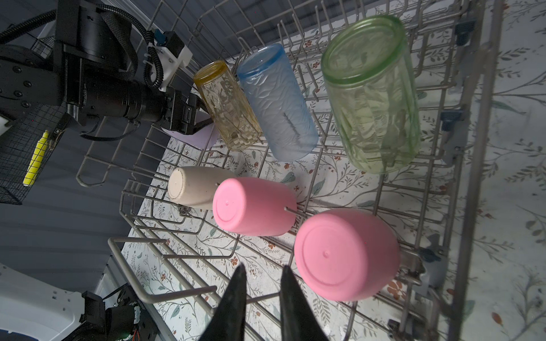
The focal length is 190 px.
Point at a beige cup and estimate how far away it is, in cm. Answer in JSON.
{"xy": [194, 181], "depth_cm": 28.5}
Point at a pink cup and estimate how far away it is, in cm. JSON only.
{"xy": [345, 246], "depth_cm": 13.5}
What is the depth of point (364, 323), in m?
0.23
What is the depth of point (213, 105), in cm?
31.2
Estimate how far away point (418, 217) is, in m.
0.23
